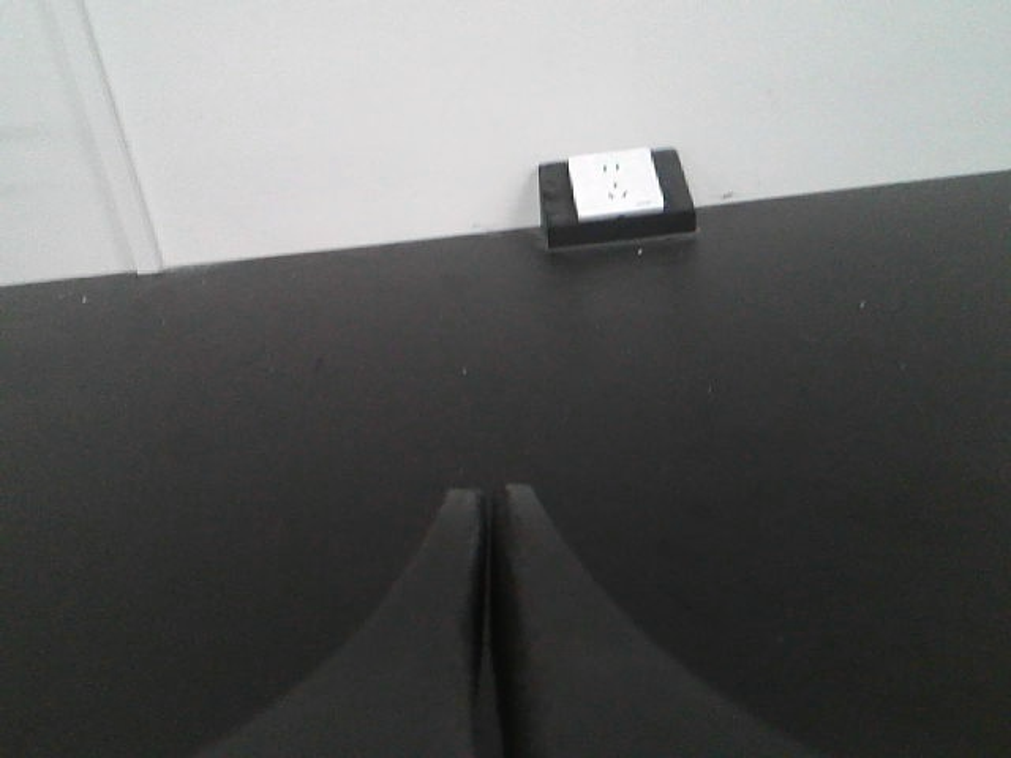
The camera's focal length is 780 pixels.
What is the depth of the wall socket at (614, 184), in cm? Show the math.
Real span ≈ 8.5 cm
Edge pixels: (574, 189), (657, 179)
Span in the image = √((657 − 574)² + (189 − 179)²) = 84 px
Distance from the camera = focal length × real span ÷ span in the image = 780 × 8.5 ÷ 84 = 78.9 cm
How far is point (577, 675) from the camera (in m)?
0.07
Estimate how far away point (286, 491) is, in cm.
43.7
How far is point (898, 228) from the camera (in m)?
0.72
